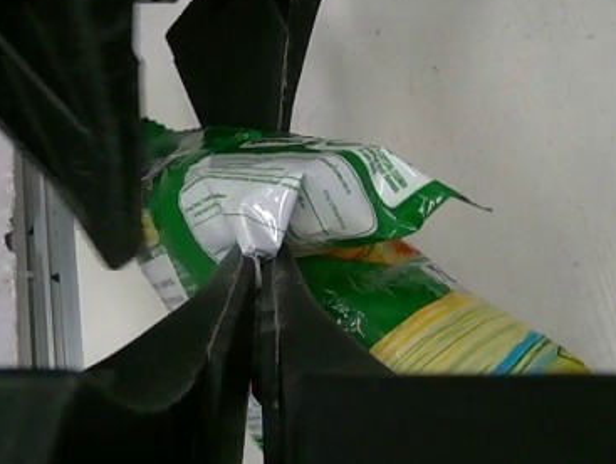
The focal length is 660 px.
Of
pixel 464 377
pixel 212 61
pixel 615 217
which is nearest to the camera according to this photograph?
pixel 464 377

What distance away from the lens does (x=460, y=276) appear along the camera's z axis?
0.963ft

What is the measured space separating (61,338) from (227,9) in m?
0.249

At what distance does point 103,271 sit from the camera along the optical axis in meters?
0.368

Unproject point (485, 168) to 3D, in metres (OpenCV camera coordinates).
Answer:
(0.080, -0.029, 0.297)

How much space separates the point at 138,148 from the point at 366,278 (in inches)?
2.60

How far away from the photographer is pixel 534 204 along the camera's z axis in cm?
28.7

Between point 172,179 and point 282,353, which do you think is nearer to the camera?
point 282,353

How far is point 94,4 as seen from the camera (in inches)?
5.67

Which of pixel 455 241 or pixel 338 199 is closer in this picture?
pixel 338 199

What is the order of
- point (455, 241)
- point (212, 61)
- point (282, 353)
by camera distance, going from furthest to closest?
point (455, 241) > point (212, 61) > point (282, 353)

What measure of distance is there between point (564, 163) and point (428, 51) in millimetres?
85

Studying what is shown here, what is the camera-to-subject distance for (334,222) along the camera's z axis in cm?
14.6

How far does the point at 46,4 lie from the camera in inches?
6.40

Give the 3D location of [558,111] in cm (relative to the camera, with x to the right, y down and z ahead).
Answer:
(11.0, -5.3, 28.9)

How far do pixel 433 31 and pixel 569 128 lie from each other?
0.081 metres

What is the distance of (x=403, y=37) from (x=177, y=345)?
0.268m

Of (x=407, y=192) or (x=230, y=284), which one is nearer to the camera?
(x=230, y=284)

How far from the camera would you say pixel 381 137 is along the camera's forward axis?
319 millimetres

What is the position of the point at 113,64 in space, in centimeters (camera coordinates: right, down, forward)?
(-4.7, -4.0, 15.4)

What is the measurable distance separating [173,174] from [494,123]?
0.600 feet

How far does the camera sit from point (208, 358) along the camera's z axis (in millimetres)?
84

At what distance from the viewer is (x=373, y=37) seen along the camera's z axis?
0.330 metres
